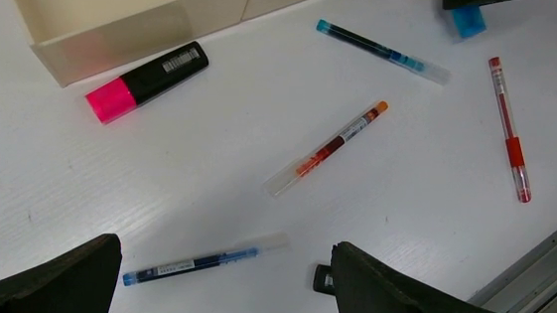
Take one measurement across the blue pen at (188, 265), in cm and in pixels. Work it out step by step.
True span ~ 14.1 cm
Endpoints: (125, 282), (288, 239)
Span in the image = sqrt((288 - 125)**2 + (282 - 239)**2) = 169 px
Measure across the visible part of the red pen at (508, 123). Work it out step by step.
True span ~ 15.0 cm
Endpoints: (493, 58), (526, 202)
Span in the image = sqrt((526 - 493)**2 + (202 - 58)**2) = 148 px
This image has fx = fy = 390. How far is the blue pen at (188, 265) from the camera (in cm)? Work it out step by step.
Distance from the camera = focal length * true span / span in the image = 390 * 14.1 / 169 = 32.5 cm
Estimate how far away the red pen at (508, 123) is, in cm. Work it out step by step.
Distance from the camera = focal length * true span / span in the image = 390 * 15.0 / 148 = 39.5 cm
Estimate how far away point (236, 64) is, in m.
0.347
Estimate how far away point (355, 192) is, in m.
0.358
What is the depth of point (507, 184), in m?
0.390
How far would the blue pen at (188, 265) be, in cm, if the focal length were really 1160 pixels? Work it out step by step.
Distance from the camera = focal length * true span / span in the image = 1160 * 14.1 / 169 = 96.8 cm
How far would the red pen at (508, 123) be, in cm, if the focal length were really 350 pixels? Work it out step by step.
Distance from the camera = focal length * true span / span in the image = 350 * 15.0 / 148 = 35.5 cm
